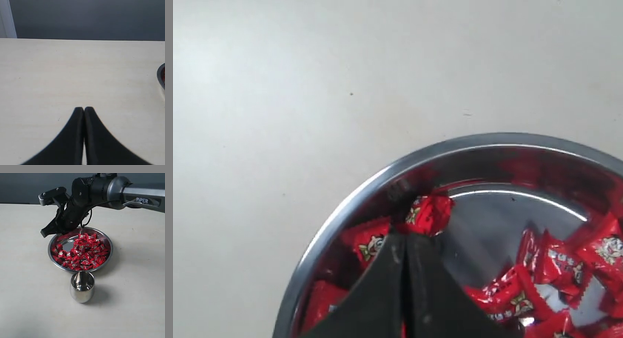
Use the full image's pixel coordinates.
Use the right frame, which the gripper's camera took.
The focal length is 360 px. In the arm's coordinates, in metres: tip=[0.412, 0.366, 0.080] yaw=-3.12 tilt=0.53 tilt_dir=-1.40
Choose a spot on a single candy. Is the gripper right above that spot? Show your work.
Single candy: at (428, 213)
Where the gripper would land: (418, 245)
Error right in the image ≈ 0.005 m
Error up in the image ≈ 0.018 m
Image right, in the arm's axes = (cos(yaw), sin(yaw)) = (cos(-3.12), sin(-3.12)) = (-1.000, -0.022)
Image up, in the arm's axes = (-sin(yaw), cos(yaw)) = (0.022, -1.000)
Move = error right × image right + error up × image up = 0.005 × (-1.000, -0.022) + 0.018 × (0.022, -1.000) = (-0.005, -0.018) m
Target = tip + move = (0.412, 0.366) + (-0.005, -0.018) = (0.407, 0.348) m
Distance to move = √((-0.005)² + (-0.018)²) = 0.019 m
Lined up (within 0.02 m)? 0.019 < 0.02, so yes
